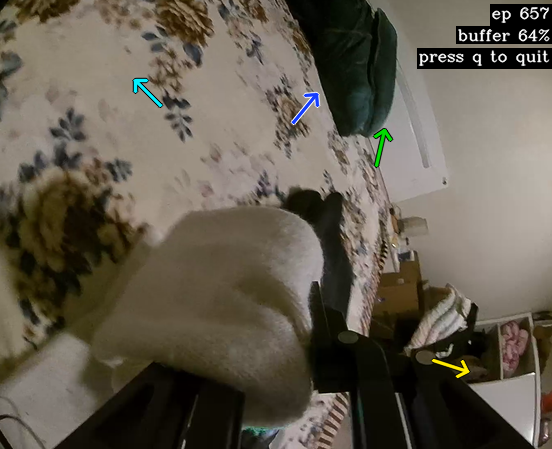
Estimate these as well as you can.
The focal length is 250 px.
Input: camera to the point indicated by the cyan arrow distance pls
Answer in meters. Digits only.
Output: 0.27
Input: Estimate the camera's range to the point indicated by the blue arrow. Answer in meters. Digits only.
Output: 0.79
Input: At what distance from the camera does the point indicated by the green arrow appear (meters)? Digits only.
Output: 1.37
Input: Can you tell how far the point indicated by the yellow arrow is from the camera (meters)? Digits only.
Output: 1.68
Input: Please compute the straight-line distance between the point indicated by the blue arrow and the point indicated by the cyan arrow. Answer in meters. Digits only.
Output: 0.67
